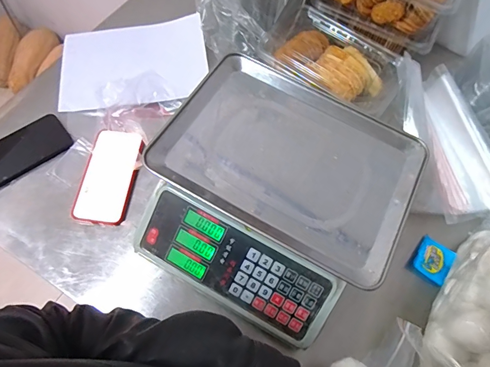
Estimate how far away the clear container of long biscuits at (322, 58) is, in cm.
65.8
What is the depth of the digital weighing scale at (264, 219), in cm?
52.1
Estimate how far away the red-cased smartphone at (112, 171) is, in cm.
57.9
